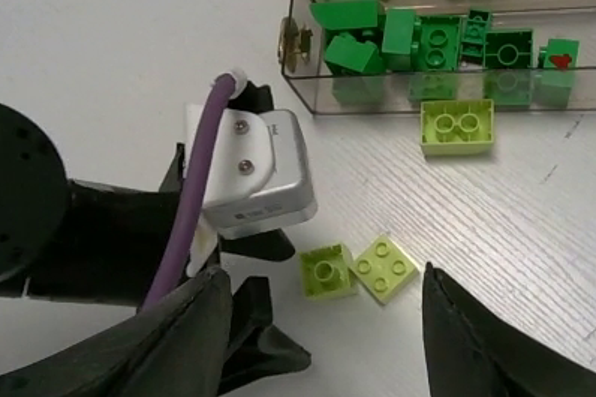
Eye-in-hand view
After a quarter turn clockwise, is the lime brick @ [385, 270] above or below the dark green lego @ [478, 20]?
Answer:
above
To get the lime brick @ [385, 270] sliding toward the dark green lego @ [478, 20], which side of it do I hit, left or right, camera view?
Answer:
left
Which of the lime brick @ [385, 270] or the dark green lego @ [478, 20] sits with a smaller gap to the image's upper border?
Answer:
the dark green lego
